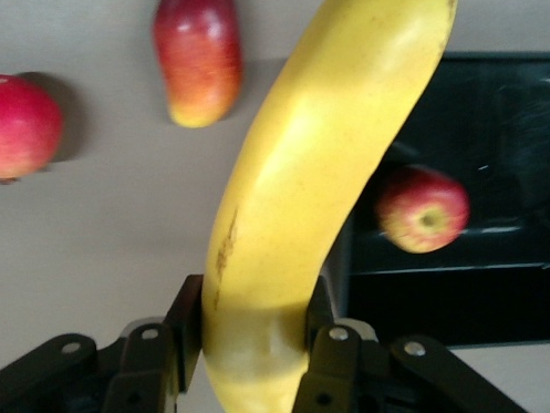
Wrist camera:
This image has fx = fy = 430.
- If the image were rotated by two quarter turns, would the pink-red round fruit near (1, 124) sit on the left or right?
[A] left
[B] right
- [B]
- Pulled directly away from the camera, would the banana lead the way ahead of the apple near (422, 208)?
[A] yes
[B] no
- [B]
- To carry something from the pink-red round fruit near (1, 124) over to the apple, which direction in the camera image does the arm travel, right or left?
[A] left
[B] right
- [B]
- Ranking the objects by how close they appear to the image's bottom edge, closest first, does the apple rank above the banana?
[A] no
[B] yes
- [B]
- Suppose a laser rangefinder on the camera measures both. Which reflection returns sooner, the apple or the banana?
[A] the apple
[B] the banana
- [B]
